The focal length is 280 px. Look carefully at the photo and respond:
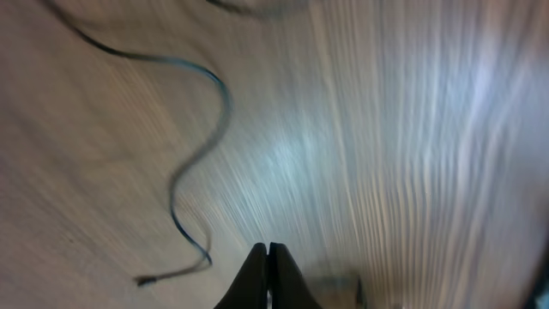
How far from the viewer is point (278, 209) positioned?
0.28m

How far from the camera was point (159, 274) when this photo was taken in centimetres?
33.4

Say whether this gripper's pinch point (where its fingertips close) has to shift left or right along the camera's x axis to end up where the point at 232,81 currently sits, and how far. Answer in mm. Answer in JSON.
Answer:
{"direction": "left", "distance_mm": 27}

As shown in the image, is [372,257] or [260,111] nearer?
[260,111]

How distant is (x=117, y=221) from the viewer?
0.28m

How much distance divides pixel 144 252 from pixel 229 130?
0.19 metres

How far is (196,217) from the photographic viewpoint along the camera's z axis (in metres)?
0.28

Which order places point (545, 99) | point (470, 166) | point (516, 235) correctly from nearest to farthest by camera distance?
1. point (545, 99)
2. point (470, 166)
3. point (516, 235)

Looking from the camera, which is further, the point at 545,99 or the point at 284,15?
the point at 545,99

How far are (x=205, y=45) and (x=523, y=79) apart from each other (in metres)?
0.24

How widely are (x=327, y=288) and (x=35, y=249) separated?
1.141 feet

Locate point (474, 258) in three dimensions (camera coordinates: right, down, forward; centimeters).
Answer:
(26.0, 13.5, 35.3)

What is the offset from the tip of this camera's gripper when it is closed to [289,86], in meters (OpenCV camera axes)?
(0.013, -0.084, 0.108)

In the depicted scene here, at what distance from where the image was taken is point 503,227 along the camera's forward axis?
31.8cm

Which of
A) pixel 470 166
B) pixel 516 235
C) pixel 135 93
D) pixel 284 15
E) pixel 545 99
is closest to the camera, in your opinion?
pixel 284 15

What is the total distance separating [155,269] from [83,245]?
8.2cm

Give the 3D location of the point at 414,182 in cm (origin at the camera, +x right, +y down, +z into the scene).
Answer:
(13.8, 2.8, 26.8)

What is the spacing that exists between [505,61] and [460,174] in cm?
10.9

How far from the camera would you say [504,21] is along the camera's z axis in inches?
7.28

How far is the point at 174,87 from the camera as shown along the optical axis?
7.81 inches

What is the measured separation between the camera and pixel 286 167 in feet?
0.81

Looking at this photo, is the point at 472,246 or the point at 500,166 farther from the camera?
the point at 472,246

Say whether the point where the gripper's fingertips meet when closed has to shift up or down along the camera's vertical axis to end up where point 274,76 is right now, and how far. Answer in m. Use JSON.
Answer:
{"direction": "up", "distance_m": 0.089}

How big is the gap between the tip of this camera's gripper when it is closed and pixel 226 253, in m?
0.24

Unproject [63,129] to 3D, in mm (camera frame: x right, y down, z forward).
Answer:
(-161, -19, 213)

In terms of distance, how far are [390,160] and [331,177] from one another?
0.06 meters

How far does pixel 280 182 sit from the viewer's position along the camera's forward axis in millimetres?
257
